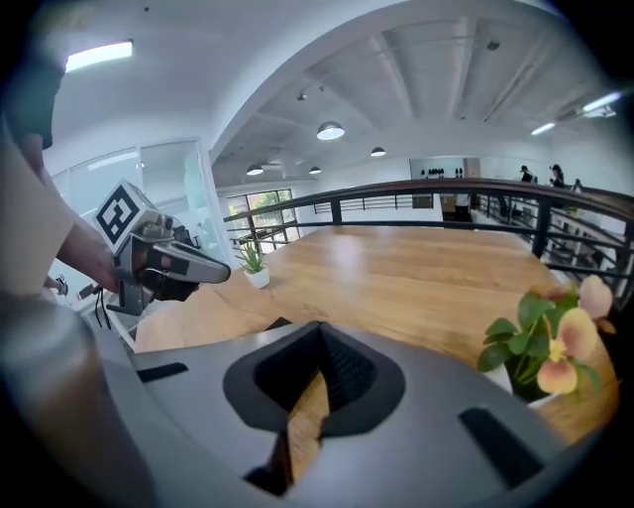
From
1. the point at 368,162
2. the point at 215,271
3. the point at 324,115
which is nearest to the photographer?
the point at 215,271

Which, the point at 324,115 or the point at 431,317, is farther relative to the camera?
the point at 324,115

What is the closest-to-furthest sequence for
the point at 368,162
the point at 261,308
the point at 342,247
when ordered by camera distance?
the point at 261,308 → the point at 342,247 → the point at 368,162

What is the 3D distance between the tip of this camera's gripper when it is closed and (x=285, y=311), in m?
0.194

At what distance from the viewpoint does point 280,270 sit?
45.5 cm

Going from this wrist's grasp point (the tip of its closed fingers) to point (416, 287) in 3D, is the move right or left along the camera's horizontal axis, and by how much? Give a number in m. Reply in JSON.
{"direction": "right", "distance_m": 0.207}

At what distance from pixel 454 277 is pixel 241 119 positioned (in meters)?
2.264

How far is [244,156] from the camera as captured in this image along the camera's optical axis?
418.9cm

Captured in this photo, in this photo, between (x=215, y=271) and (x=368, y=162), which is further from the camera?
(x=368, y=162)

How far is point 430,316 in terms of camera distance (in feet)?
0.651

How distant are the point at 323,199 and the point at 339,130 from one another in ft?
6.907

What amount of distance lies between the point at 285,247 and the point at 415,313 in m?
0.560

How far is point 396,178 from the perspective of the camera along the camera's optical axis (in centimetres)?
480.4

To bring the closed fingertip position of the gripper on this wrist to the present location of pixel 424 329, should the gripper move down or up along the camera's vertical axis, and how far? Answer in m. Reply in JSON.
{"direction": "down", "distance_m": 0.067}

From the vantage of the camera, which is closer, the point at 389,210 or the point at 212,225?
the point at 212,225

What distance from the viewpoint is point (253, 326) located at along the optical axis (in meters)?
0.245

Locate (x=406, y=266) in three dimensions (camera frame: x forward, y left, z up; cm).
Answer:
(34.9, -22.4, -4.4)

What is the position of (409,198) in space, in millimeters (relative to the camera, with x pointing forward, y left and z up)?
(4868, -3331, 1858)

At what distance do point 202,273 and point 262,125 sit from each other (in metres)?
4.447

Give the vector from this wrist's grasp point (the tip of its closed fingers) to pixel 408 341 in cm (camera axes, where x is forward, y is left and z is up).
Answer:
(6.4, -13.2, -7.6)

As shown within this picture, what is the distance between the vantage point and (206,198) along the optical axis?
190.2 cm

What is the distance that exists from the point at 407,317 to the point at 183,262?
0.322 meters

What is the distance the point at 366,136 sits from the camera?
14.324ft

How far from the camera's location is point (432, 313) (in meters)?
0.202

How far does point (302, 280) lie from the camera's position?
37.9cm

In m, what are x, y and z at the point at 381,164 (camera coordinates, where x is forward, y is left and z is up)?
(4.819, -2.299, 3.126)

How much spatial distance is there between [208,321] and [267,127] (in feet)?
14.932
